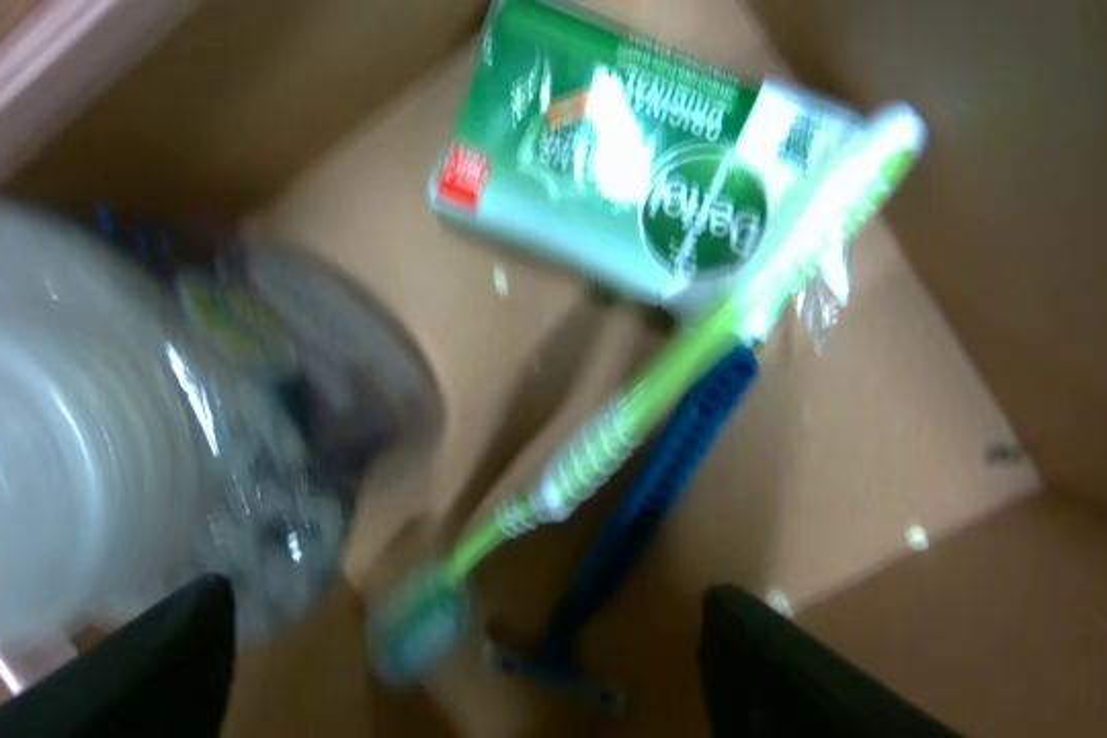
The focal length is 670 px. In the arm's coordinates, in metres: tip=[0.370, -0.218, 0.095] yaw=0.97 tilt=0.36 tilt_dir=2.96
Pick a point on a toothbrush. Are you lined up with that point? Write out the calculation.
Toothbrush: pixel (421, 618)
Where the gripper would land: (522, 442)
Gap right in the image ≈ -0.029 m
Gap up in the image ≈ -0.055 m
Image right, in the arm's axes = (cos(yaw), sin(yaw)) = (cos(0.97), sin(0.97)) = (0.565, 0.825)
Image up, in the arm's axes = (-sin(yaw), cos(yaw)) = (-0.825, 0.565)
Move = gap right × image right + gap up × image up = -0.029 × (0.565, 0.825) + (-0.055) × (-0.825, 0.565) = (0.029, -0.055) m
New position = tip + move = (0.370, -0.218) + (0.029, -0.055) = (0.399, -0.273) m
Distance to move = √(0.029² + (-0.055)²) = 0.062 m
Lined up (within 0.02 m)? 0.062 ≥ 0.02, so no
